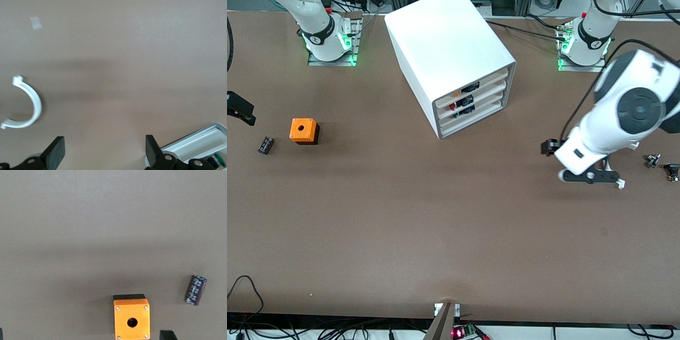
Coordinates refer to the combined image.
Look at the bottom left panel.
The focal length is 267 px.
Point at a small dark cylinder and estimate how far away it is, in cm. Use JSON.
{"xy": [195, 289], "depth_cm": 57.5}
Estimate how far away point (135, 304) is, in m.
0.547
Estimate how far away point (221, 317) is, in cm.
61.0
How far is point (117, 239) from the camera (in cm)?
58.3
